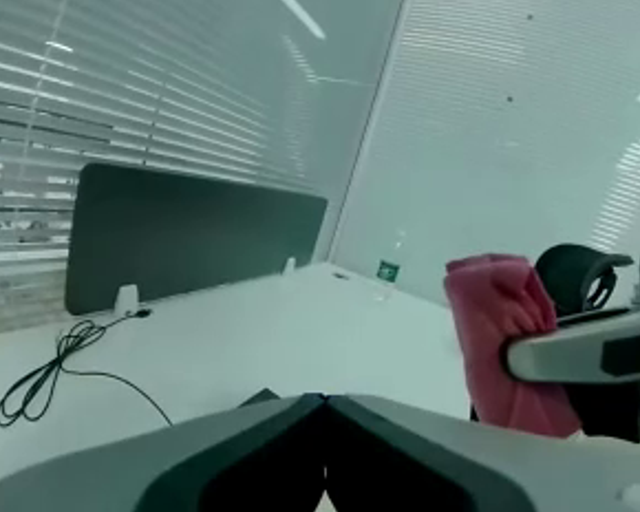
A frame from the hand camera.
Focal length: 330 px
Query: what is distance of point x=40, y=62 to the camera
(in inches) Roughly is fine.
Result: ~12in
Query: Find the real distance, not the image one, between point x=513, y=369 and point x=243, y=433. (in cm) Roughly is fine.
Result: ~16cm
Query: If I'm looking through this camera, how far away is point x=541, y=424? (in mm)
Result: ~158mm
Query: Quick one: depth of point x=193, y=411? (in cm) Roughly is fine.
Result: ~38cm
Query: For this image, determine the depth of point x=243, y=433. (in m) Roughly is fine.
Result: ~0.08m
